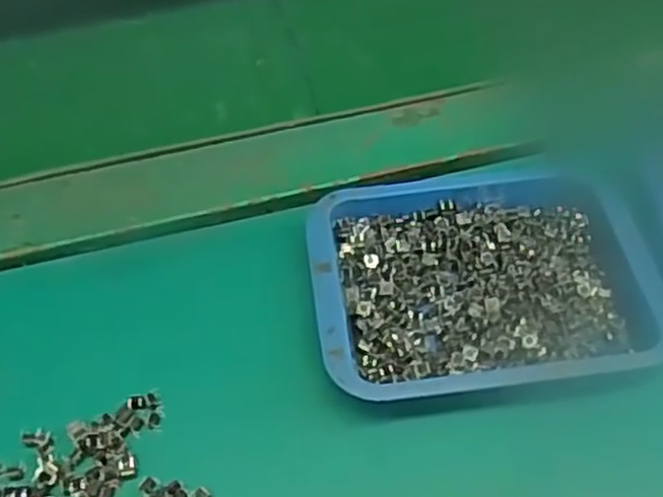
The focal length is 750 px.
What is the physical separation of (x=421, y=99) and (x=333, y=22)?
10.1cm

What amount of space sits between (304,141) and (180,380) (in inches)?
6.05

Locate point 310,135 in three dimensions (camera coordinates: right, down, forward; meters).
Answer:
(-0.012, -0.064, 0.423)

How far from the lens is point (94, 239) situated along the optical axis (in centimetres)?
39.5

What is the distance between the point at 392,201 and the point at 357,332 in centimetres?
7.7

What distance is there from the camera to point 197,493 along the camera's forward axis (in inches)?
12.10

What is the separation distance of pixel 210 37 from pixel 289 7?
0.196ft

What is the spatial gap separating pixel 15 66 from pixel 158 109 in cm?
11.3

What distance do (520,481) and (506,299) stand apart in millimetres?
82

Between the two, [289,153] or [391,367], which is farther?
[289,153]

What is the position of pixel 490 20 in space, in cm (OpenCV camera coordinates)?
(10.9, -15.7, 51.3)

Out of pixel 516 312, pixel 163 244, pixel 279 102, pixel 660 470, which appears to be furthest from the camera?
pixel 279 102

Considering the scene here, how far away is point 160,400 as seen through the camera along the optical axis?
1.106ft

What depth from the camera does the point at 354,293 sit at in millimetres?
358

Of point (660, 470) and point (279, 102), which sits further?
point (279, 102)

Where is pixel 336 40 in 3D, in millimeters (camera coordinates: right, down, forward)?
(3, -138, 495)

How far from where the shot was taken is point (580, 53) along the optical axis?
50.8cm

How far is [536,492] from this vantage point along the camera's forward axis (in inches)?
12.31

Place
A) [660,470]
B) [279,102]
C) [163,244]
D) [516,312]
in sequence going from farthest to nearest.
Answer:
1. [279,102]
2. [163,244]
3. [516,312]
4. [660,470]

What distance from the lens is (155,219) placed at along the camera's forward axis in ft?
1.307

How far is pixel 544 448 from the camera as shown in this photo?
1.061ft

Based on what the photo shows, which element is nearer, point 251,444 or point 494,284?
point 251,444

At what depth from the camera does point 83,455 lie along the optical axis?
31.8 cm
